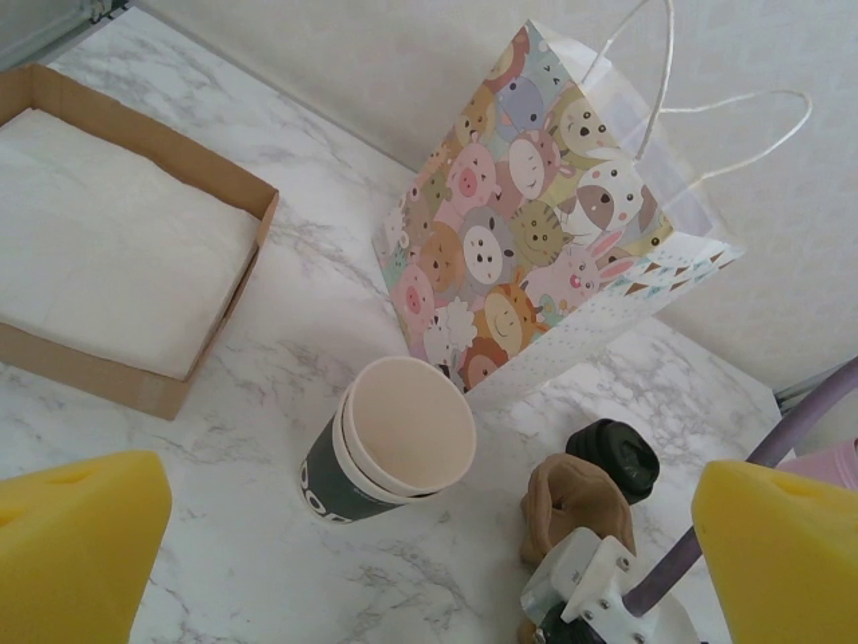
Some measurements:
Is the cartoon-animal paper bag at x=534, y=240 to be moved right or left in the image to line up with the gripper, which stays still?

left

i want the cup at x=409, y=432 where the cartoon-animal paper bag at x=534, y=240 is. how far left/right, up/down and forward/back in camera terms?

9.1 centimeters right; 13.4 centimeters up; 3.7 centimeters forward

